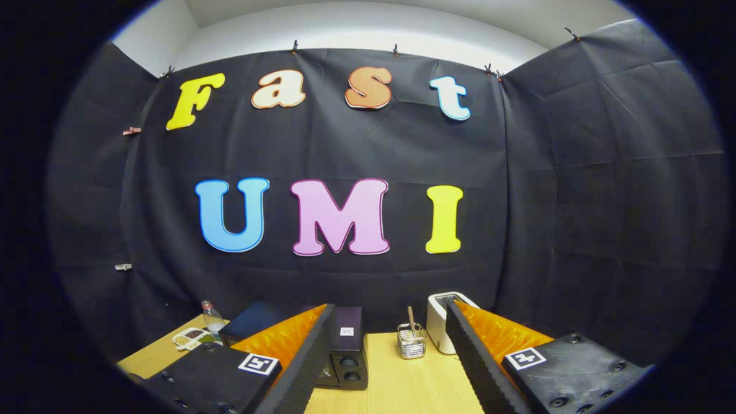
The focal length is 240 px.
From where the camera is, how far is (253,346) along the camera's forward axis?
0.281ft

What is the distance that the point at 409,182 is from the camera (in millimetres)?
939

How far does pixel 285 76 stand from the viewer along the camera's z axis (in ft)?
2.962

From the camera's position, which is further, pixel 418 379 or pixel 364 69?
pixel 364 69

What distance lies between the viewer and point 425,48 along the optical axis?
99.0 cm

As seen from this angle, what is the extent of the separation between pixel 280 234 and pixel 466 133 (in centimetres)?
94.4

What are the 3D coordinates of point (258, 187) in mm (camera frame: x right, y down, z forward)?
(-436, -86, 865)

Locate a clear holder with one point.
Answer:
(411, 342)

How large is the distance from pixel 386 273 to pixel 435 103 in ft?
2.914

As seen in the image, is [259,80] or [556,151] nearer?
[556,151]

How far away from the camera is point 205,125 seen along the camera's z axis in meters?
0.843

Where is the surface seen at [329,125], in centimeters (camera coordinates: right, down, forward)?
(-16.3, -38.1, 91.4)

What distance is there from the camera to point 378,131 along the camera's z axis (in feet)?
3.079

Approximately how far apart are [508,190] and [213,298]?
4.901ft

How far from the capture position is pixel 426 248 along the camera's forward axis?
3.069ft

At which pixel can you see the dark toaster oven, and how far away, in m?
(347, 353), 0.400 m

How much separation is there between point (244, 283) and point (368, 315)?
0.542 m

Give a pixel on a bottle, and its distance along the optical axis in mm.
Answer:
(212, 315), 493 mm

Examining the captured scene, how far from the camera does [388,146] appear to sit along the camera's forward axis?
93.9 cm

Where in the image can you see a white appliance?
[440, 317]
